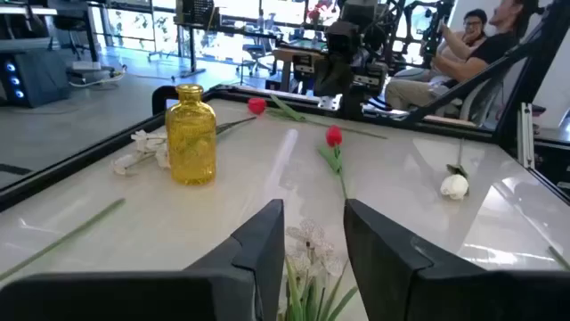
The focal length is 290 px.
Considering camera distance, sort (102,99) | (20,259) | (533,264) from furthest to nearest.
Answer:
(102,99)
(533,264)
(20,259)

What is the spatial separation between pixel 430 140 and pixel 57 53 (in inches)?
142.88

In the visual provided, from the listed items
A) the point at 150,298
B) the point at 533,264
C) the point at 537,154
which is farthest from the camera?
the point at 537,154

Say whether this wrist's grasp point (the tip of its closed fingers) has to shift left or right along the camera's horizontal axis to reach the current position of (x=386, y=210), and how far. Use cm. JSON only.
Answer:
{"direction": "right", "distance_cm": 12.7}

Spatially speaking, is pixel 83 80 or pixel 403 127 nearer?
pixel 403 127

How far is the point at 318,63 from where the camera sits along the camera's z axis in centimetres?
55.4

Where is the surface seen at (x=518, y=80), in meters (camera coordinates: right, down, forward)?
(0.513, -0.183, 0.633)

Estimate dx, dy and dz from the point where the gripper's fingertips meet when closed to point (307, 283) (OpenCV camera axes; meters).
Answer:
(0.009, 0.094, 0.160)

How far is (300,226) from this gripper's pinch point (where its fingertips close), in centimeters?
25.0

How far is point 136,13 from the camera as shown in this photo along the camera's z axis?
13.524 feet

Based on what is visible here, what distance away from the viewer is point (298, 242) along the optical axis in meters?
0.326

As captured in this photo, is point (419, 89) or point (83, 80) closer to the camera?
point (419, 89)

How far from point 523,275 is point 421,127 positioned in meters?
0.755

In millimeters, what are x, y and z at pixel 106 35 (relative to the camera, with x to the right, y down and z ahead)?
(-2634, -1860, 4145)

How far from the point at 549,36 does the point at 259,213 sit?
2.534 ft

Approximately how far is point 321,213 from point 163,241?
0.192m

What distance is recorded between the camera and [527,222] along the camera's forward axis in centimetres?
41.4

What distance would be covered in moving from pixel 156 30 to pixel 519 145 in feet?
15.566

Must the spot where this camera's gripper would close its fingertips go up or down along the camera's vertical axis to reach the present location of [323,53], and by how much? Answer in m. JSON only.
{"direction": "up", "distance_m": 0.235}

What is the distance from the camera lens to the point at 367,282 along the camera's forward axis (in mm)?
83

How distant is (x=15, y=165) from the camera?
1857 millimetres

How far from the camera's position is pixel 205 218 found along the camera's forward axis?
1.133ft

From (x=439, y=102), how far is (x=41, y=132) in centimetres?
286.0

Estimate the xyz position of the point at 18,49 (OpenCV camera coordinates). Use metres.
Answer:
(-2.428, -1.025, 2.576)

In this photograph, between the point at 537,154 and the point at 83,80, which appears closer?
the point at 537,154

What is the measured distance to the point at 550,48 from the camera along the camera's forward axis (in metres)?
0.584

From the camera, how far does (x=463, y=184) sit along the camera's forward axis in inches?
17.40
